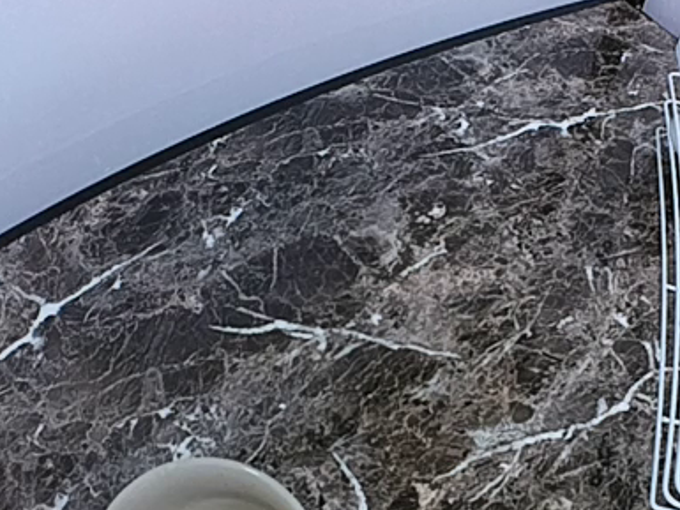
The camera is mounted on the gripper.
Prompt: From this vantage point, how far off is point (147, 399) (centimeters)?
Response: 37.9

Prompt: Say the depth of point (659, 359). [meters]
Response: 0.394

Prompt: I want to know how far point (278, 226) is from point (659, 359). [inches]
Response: 11.9

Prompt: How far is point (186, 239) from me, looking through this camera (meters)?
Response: 0.455

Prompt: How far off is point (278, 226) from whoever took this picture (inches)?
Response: 18.2

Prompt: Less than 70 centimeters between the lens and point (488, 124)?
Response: yes

